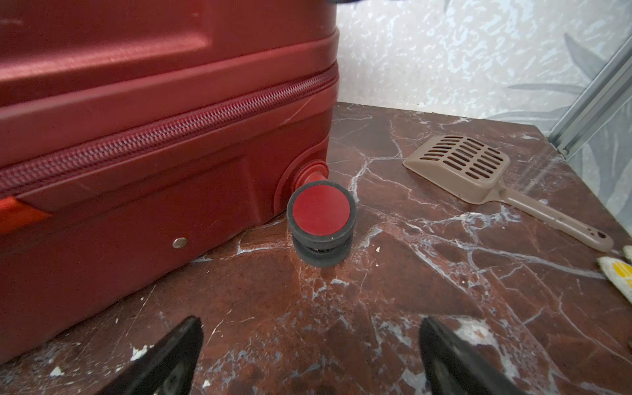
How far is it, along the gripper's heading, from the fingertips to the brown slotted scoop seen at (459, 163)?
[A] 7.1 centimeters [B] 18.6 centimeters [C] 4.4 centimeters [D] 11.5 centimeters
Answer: B
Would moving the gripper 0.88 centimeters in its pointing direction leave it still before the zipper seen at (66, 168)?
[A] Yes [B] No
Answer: A
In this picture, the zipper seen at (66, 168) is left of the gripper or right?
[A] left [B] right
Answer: A
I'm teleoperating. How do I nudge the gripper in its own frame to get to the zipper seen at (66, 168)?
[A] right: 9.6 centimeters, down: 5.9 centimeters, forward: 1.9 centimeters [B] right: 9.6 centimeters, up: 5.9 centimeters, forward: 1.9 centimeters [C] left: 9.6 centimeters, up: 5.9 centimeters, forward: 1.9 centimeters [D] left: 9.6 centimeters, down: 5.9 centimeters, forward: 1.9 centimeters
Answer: C
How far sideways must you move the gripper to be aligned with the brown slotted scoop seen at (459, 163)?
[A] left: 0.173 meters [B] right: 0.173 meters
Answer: B
